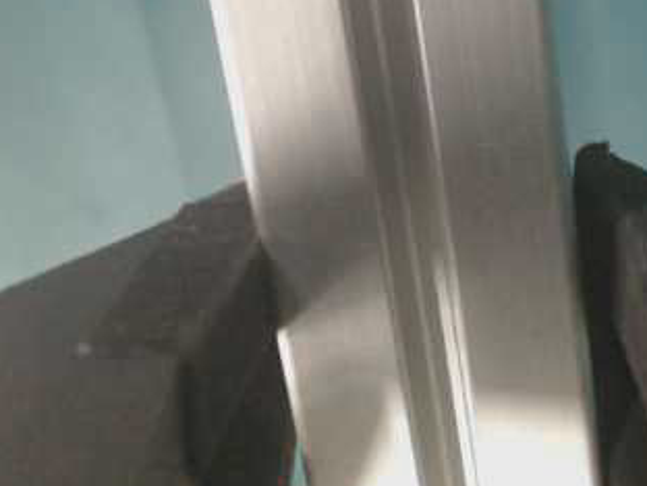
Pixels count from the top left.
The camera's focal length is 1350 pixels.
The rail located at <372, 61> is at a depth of 121 mm.
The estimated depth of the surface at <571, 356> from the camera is 127 mm.
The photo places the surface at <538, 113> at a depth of 120 mm.
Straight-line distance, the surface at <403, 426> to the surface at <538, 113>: 34 mm.
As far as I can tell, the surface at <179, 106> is 531 mm from the camera.
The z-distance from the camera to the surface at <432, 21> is 118 mm.
